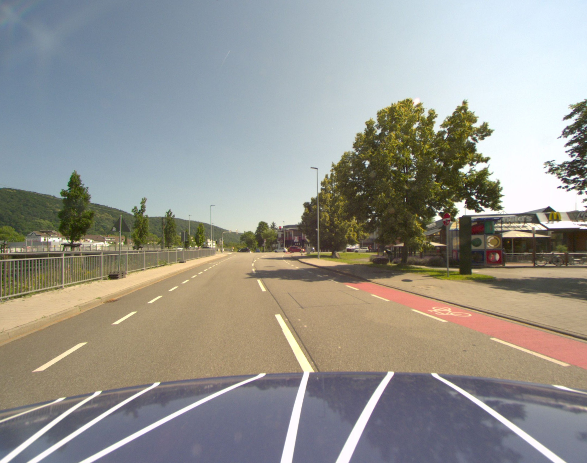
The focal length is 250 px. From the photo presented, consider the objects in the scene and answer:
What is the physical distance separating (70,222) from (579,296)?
2063 cm

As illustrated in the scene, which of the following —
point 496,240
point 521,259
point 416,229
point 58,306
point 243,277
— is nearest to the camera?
point 58,306

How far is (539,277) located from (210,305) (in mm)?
16873

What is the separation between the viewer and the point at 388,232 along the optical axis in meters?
15.7

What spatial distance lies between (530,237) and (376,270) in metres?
19.0

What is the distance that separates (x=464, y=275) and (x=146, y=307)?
12.9 meters

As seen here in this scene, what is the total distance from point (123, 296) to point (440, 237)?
3269 cm

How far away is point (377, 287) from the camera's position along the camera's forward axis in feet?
33.0

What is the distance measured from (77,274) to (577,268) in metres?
29.8

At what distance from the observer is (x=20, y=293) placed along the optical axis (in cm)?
772

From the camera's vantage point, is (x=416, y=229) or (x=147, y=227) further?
(x=147, y=227)

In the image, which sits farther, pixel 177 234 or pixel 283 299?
pixel 177 234

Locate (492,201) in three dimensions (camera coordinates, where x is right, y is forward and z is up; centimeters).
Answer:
(1069, 1285, 161)

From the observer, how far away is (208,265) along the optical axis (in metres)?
23.3

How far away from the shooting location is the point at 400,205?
1236 cm

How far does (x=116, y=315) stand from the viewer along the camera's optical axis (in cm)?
654

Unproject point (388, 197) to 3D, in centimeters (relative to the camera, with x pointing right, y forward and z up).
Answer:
(494, 1274, 172)

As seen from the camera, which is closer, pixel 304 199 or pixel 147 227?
pixel 147 227

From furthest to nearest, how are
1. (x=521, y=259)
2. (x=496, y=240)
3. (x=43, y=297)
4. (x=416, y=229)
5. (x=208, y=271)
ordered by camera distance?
(x=521, y=259) → (x=496, y=240) → (x=208, y=271) → (x=416, y=229) → (x=43, y=297)

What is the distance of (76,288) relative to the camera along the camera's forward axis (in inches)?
403

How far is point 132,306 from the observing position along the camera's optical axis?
7544 mm

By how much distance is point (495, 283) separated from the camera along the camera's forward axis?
32.9 ft

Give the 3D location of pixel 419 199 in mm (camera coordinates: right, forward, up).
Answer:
(6910, 13308, 1721)
